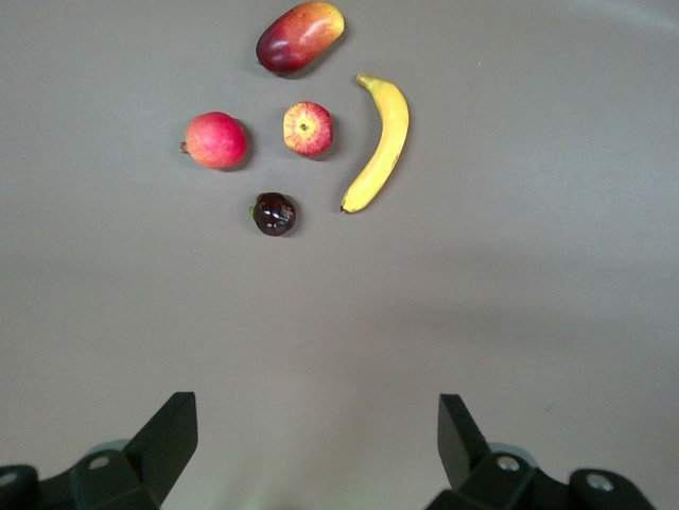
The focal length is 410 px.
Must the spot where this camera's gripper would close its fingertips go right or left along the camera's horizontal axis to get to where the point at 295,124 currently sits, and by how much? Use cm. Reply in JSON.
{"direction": "left", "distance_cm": 5.1}

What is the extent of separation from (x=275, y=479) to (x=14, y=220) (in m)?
0.58

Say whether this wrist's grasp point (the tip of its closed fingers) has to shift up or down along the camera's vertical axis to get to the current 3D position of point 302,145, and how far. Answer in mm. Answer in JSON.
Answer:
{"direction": "up", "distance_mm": 211}

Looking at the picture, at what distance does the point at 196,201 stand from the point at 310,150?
20.0 centimetres

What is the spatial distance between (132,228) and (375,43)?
0.45 m

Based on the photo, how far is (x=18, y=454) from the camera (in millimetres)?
693

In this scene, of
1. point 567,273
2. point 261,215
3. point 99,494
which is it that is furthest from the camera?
point 567,273

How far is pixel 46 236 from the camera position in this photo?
0.63m

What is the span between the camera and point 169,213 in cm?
61.8

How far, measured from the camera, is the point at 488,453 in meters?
0.11

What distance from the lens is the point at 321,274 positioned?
62.5 centimetres

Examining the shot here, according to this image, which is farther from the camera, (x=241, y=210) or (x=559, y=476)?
(x=559, y=476)

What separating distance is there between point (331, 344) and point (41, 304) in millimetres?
466

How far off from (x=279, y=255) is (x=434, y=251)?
23.2 cm

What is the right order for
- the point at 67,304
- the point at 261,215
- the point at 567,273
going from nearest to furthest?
the point at 261,215 → the point at 567,273 → the point at 67,304

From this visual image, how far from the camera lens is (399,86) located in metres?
0.58

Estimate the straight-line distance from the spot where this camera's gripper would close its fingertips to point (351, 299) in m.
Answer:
0.47

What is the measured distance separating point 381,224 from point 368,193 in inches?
2.39

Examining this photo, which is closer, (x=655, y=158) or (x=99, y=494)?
(x=99, y=494)

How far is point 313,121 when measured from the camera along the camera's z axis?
0.53m

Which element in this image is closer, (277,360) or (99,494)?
(99,494)

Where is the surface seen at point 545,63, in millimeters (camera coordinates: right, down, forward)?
(280, -270, 562)

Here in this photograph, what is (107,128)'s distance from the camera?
1.970 ft

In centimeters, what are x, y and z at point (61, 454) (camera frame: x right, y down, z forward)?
(-47.8, 33.0, 69.1)

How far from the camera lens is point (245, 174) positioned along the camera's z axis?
60.5 centimetres

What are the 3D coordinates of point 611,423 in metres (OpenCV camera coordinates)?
(0.424, 0.258, 0.642)

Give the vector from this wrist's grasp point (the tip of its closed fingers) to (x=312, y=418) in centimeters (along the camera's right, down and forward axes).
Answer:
(-3.9, 19.4, 49.9)
